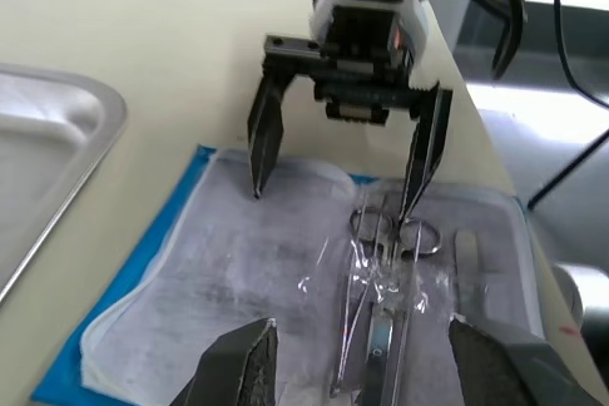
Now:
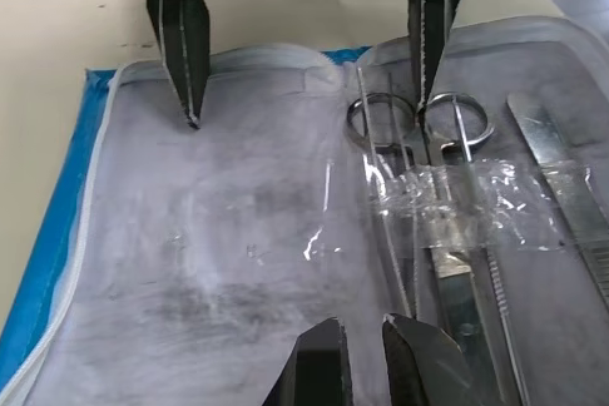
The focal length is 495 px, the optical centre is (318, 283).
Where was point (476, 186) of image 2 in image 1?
[413, 276]
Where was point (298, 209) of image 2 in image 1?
[302, 261]
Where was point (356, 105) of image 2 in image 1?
[358, 211]
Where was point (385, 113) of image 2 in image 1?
[375, 220]
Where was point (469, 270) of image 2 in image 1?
[391, 321]
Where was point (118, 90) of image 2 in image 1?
[215, 162]
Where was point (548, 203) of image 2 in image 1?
[453, 298]
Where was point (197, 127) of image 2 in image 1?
[258, 198]
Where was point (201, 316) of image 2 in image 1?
[227, 303]
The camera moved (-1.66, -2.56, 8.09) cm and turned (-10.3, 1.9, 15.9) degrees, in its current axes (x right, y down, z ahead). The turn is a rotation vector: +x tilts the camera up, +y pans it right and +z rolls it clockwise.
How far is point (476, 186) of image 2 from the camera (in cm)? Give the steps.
In image 1: (413, 276)
Lens distortion: small
Corrected for the turn = (413, 276) rotated by (10.3, -1.9, -15.9) degrees = (380, 163)
Shift in x = 380 − 476 = -96 px
Pixels from centre = 380 − 318 = 62 px
Depth = (focal length × move right − pixels from centre × move ahead) / shift = (495 × (-1.66) − 62 × 8.09) / (-96) = (-821.7 − 501.58) / (-96) = -1323.28 / (-96) = 13.8 cm
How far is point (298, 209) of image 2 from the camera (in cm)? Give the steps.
In image 1: (302, 261)
Lens distortion: small
Corrected for the turn = (302, 261) rotated by (10.3, -1.9, -15.9) degrees = (267, 179)
Shift in x = 267 − 298 = -31 px
Pixels from centre = 267 − 318 = -51 px
Depth = (focal length × move right − pixels from centre × move ahead) / shift = (495 × (-1.66) − (-51) × 8.09) / (-31) = (-821.7 − (-412.59)) / (-31) = -409.11 / (-31) = 13.2 cm
